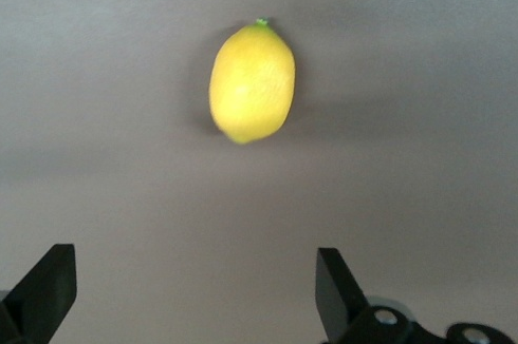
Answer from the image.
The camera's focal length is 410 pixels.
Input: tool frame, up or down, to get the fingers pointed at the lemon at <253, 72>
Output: up
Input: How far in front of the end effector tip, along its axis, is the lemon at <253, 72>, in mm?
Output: ~130mm
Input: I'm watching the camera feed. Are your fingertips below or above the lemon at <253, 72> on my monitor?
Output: below
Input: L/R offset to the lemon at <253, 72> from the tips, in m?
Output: 0.032m right
